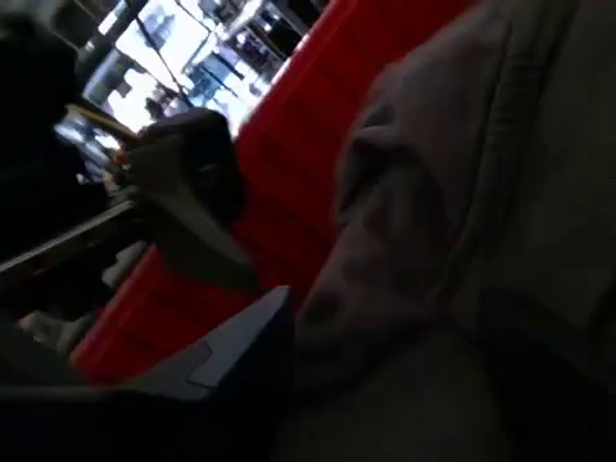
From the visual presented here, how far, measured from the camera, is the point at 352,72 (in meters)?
0.32

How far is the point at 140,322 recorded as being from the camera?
0.31m

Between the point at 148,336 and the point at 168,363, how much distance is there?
0.27 meters

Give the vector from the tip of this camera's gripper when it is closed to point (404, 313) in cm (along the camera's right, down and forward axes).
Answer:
(0.8, 0.4, 0.9)

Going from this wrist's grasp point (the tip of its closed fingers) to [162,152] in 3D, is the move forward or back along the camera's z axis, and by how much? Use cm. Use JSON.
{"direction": "forward", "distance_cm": 8.2}

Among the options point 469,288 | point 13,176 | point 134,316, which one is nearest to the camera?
point 469,288

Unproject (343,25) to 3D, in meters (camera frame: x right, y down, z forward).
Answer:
(0.027, -0.155, 0.312)

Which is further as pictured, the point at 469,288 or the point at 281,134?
the point at 281,134

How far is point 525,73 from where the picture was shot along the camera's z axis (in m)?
0.11

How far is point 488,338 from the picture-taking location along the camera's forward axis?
0.305 feet

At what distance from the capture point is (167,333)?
316 millimetres

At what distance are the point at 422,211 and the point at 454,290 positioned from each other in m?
0.03

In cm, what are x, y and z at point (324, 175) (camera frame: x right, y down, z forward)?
(1.3, -4.4, 33.2)

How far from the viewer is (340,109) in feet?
1.06

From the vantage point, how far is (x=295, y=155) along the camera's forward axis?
32.1cm

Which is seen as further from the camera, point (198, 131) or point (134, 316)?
point (134, 316)

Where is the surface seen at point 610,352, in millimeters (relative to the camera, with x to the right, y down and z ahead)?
(51, 20, 66)

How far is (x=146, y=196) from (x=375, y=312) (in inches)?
4.38

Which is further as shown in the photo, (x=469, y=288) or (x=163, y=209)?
(x=163, y=209)

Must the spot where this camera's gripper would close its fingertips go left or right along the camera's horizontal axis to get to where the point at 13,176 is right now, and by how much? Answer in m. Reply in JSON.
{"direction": "left", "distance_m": 0.136}

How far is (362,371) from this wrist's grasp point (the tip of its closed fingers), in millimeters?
26

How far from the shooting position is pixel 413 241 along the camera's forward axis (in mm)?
122

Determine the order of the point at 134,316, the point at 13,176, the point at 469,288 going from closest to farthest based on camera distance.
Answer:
the point at 469,288 → the point at 13,176 → the point at 134,316

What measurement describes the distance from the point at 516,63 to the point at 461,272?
2.31 inches

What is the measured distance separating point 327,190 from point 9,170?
210 mm

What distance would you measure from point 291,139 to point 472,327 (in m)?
0.24

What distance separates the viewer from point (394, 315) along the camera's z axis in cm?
11.7
